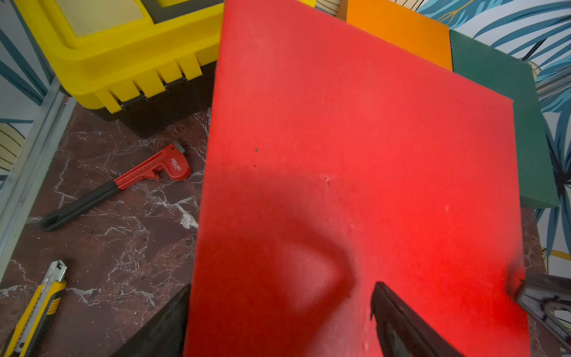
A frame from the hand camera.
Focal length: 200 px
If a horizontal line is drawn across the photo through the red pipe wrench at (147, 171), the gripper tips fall below it.
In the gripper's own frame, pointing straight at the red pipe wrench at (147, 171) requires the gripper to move down.
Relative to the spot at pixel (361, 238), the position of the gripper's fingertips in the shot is lower.
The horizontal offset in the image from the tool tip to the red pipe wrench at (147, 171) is 23.1 cm left.
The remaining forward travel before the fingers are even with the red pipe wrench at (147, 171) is 24.2 cm.
